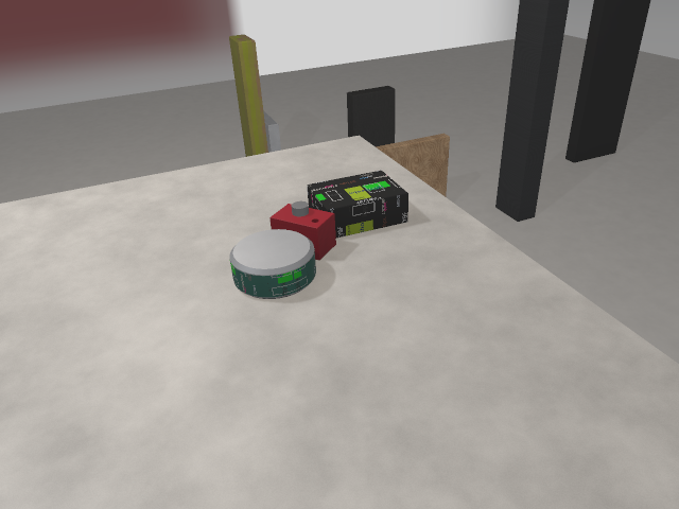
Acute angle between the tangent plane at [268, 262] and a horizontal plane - 0°
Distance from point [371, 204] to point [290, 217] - 97 millimetres
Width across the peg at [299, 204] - 18 millimetres
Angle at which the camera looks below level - 32°
